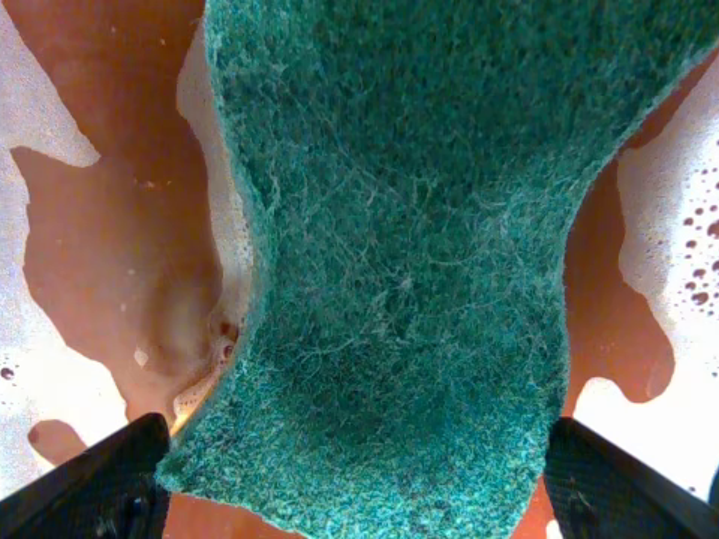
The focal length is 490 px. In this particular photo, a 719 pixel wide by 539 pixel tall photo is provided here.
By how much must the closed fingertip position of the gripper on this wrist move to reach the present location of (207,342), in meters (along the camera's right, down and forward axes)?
(-0.031, -0.019, 0.006)

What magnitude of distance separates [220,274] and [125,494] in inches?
1.63

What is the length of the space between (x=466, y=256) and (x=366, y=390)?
28 mm

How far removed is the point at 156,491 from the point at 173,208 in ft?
0.17

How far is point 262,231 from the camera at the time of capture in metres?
0.08

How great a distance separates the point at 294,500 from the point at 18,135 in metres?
0.08

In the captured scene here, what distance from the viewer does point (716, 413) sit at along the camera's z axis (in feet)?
0.35

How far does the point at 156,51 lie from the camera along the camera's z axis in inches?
3.24

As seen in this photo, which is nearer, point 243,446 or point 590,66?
point 590,66

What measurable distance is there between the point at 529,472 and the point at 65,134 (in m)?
0.10

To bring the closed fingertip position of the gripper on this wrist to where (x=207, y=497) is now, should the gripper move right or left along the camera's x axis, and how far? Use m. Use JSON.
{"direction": "left", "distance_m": 0.026}

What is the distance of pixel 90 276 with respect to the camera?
0.10 meters

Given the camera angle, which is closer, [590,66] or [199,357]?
[590,66]

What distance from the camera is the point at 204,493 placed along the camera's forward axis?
0.281 feet

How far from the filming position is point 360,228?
0.233ft

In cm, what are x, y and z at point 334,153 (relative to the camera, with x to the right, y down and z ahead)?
(-0.3, -1.6, 6.8)

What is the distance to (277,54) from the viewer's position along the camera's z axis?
0.207 feet

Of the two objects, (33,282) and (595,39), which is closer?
(595,39)

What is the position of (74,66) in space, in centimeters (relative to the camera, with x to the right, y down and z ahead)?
(-4.9, -3.5, 8.3)

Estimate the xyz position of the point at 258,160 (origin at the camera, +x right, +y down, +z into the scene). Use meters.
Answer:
(-0.015, -0.016, 0.071)

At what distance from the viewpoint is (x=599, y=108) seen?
0.07 metres

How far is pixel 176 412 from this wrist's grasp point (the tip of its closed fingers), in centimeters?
4.2

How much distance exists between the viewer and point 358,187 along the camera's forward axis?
6.9cm
